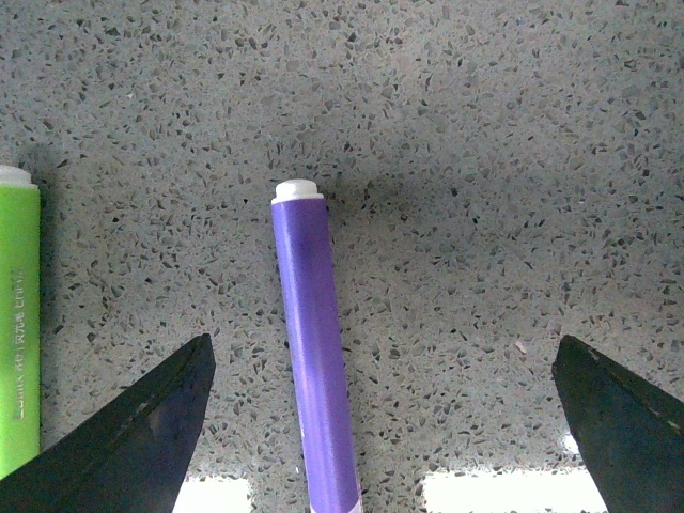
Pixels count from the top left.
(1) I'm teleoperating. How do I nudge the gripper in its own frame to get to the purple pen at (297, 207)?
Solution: left by 2.1 cm, then up by 2.2 cm, then forward by 3.5 cm
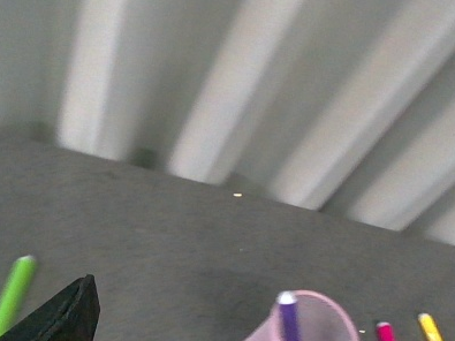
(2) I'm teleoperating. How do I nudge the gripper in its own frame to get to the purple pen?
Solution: right by 3.6 cm, then down by 20.9 cm, then forward by 22.9 cm
